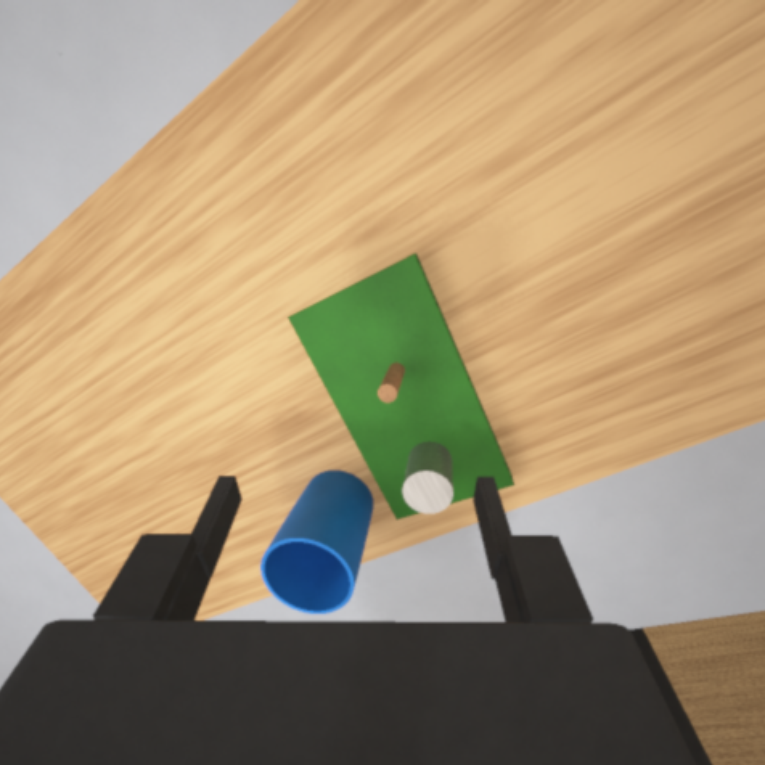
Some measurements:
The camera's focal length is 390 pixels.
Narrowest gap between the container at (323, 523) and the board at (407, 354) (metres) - 0.011 meters
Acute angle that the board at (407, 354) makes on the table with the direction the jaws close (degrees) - 64°
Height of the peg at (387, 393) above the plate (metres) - 0.032 meters
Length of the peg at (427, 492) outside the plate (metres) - 0.028 meters
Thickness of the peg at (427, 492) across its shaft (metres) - 0.023 meters
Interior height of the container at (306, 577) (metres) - 0.053 meters
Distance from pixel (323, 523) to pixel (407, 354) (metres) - 0.090 meters
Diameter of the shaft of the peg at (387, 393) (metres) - 0.008 meters
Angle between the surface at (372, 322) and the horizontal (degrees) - 0°
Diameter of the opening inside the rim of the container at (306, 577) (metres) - 0.042 meters
